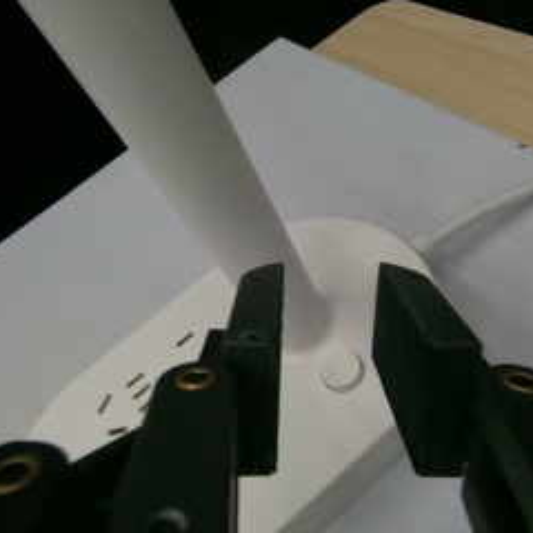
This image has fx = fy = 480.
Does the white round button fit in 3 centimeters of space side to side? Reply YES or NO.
YES

